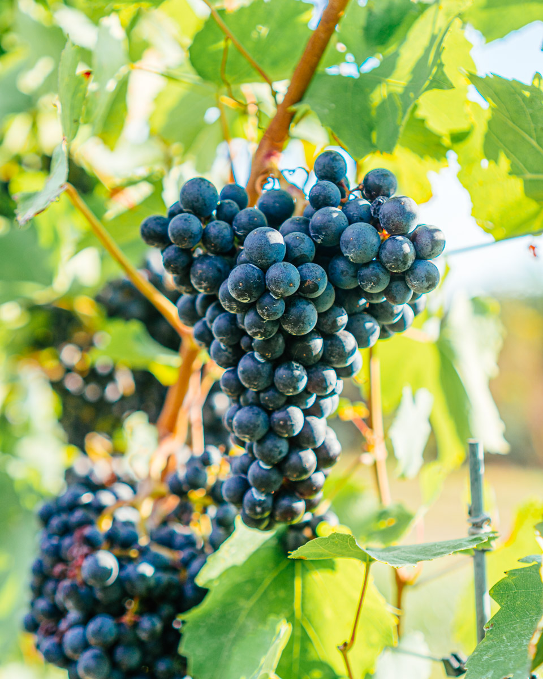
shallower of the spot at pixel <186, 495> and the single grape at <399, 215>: The single grape at <399, 215>.
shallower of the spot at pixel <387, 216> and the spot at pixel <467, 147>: The spot at pixel <387, 216>.
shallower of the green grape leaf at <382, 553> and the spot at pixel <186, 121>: The green grape leaf at <382, 553>.
